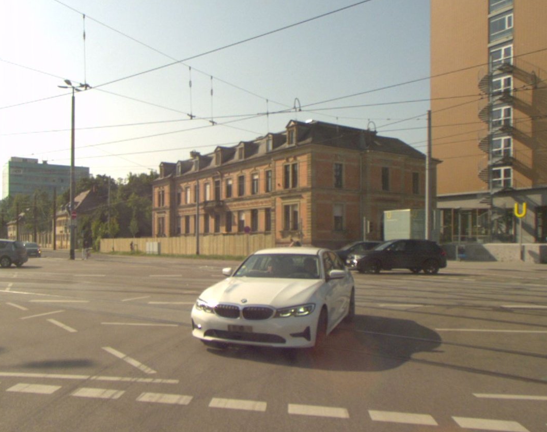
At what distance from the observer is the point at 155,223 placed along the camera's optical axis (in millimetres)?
73285

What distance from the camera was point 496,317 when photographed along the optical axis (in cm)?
1162

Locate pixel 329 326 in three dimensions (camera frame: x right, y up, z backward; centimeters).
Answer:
(77, -170, -736)

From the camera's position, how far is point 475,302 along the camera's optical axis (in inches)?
567

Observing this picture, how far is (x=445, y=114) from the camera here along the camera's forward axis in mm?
68040

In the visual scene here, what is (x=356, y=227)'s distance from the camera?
50.3 m

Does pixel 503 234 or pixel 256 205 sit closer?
pixel 256 205

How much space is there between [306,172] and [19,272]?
30519mm

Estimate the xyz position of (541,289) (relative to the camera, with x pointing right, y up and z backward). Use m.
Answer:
(8.95, -2.62, -17.96)

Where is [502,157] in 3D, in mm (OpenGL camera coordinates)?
(25406, 6562, -60127)

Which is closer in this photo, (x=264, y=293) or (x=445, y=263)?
(x=264, y=293)

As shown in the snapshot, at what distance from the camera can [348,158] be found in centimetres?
4988

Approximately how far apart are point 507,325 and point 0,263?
959 inches

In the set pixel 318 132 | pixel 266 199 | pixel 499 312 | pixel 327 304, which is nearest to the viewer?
pixel 327 304

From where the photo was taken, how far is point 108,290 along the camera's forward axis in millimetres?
14799

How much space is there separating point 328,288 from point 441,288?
36.5ft

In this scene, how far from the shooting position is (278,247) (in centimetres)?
5007

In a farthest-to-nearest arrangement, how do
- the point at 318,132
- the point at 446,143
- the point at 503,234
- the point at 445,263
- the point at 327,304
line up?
the point at 446,143
the point at 503,234
the point at 318,132
the point at 445,263
the point at 327,304

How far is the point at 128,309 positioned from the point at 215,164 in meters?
55.5

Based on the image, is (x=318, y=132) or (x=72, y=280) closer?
(x=72, y=280)

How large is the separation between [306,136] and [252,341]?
43793 millimetres

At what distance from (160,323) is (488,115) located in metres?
63.0

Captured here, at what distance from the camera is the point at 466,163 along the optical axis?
65.7m
